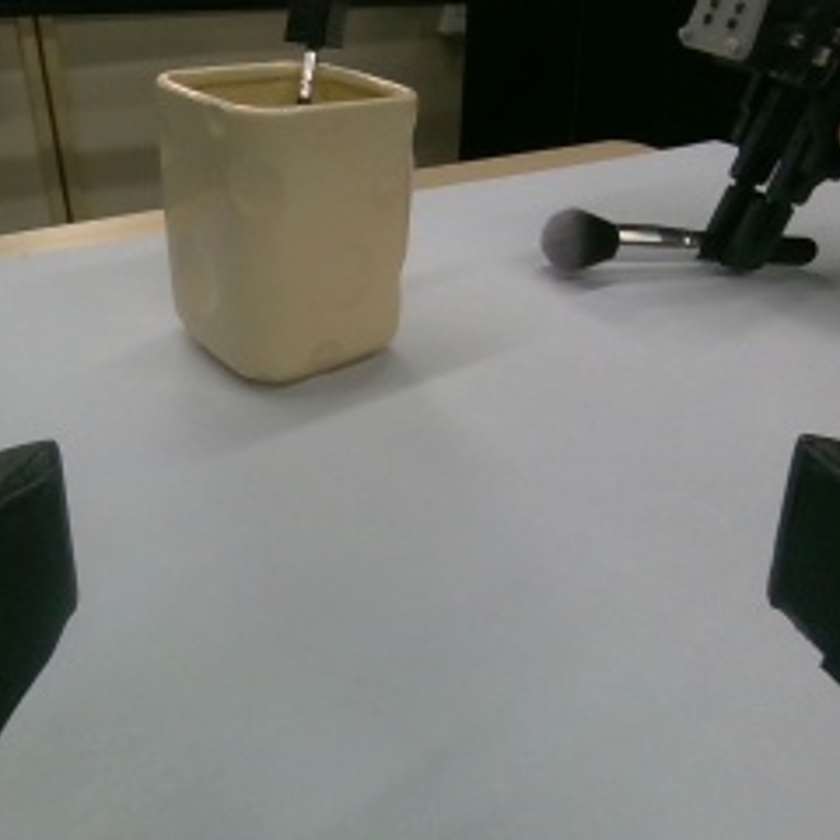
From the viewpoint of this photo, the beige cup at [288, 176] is 0.258 m away.
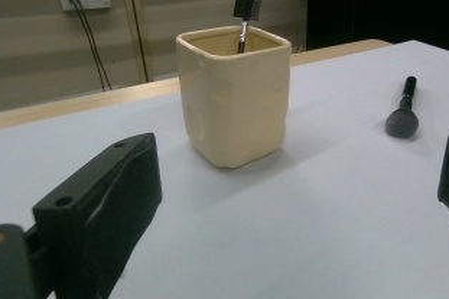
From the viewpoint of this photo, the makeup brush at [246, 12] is 0.305 m away.
